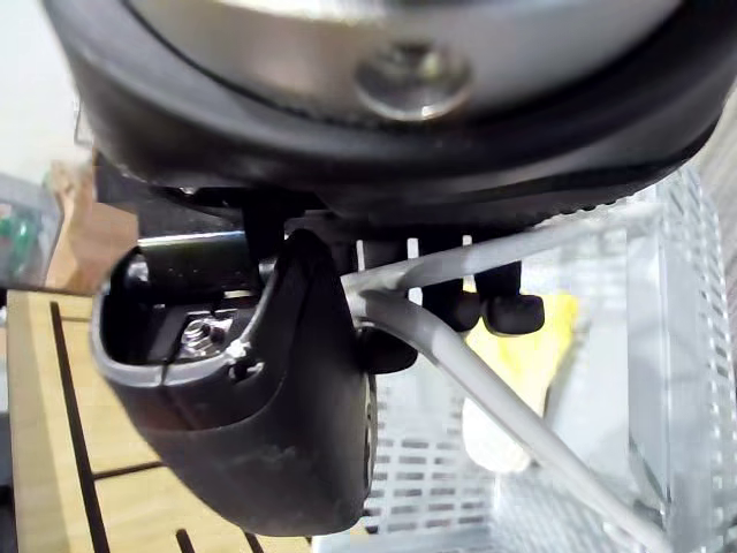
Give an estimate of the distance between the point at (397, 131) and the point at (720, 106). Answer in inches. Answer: 2.2 inches.
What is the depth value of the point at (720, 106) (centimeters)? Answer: 5.7 centimeters.
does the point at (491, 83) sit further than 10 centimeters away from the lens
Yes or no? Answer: No.
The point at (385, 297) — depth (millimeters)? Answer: 95 millimeters.
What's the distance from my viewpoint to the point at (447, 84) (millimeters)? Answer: 46 millimeters.
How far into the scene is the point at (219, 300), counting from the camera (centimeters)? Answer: 6.6 centimeters.
